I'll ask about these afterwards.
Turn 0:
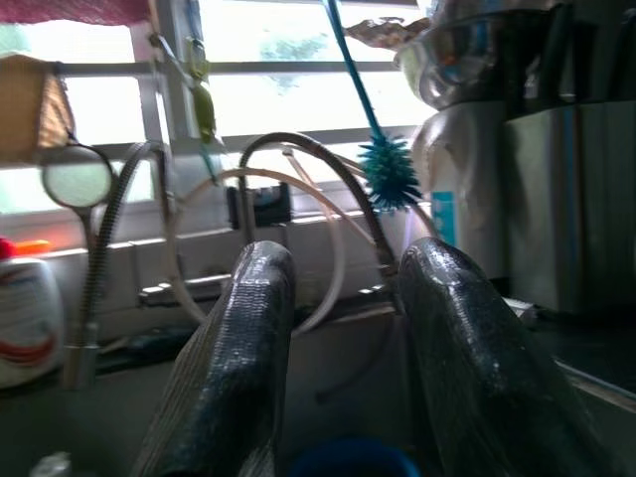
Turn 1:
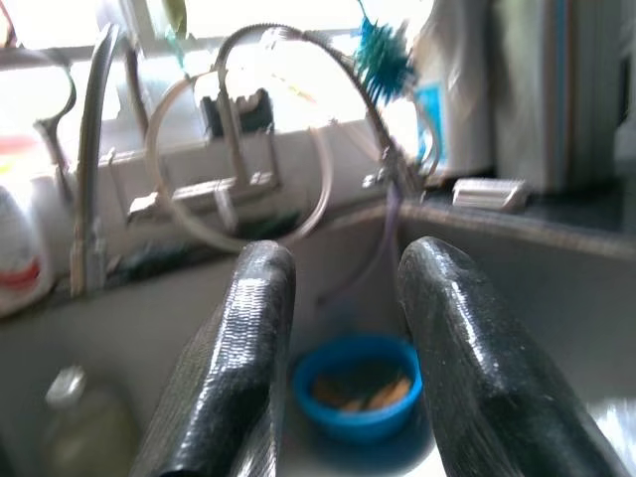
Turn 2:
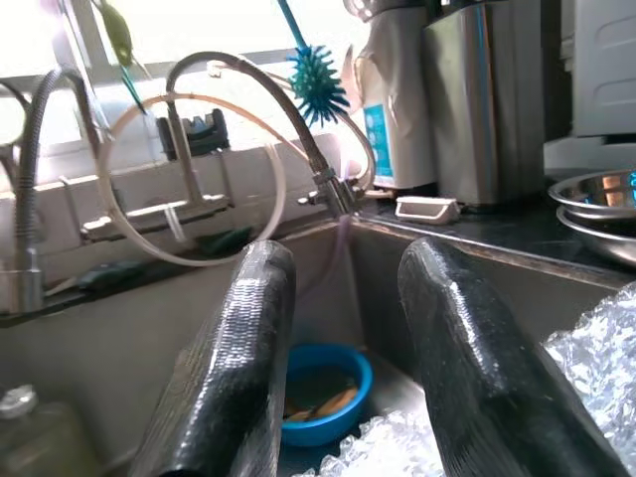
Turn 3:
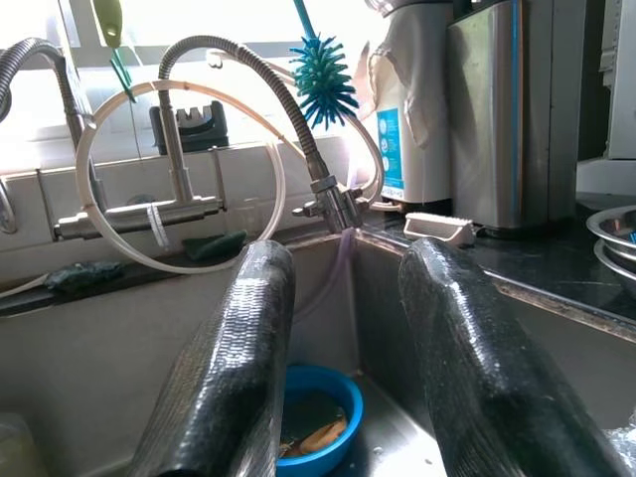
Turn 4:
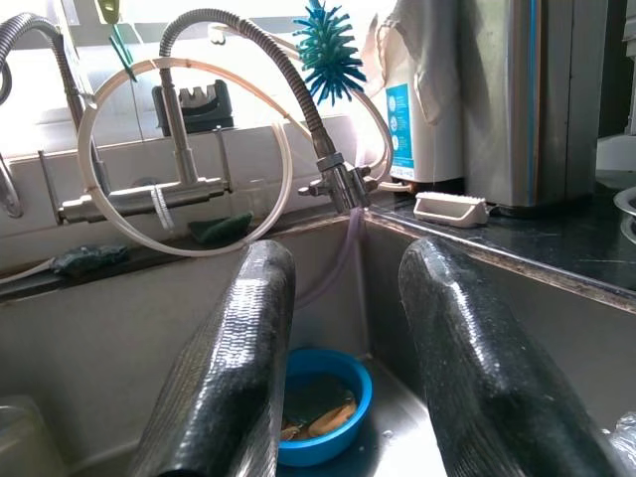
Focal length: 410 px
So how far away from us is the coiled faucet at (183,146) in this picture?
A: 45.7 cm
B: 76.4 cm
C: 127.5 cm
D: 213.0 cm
A
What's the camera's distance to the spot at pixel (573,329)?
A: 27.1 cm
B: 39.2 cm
A
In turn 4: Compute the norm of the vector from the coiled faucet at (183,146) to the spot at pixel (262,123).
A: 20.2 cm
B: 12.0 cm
B
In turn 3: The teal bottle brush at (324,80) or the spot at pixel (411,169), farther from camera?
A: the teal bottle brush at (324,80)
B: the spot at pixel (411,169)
B
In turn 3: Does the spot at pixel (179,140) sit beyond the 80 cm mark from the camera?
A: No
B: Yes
A
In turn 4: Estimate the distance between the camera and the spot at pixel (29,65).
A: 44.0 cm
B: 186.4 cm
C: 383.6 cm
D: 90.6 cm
A
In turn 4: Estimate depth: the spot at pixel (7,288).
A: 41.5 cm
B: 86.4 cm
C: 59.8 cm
A
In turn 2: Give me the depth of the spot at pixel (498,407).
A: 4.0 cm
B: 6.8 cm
B
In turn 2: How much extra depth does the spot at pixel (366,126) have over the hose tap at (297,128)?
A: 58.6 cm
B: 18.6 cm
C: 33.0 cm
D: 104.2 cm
B
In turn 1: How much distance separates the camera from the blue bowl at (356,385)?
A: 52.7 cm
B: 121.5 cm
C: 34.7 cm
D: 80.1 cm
A
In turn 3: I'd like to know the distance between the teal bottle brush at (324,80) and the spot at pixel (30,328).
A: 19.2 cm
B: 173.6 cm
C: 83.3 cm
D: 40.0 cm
D
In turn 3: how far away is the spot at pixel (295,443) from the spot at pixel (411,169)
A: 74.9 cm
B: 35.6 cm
B
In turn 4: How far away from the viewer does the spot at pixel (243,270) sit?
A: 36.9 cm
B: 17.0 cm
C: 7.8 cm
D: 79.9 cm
C
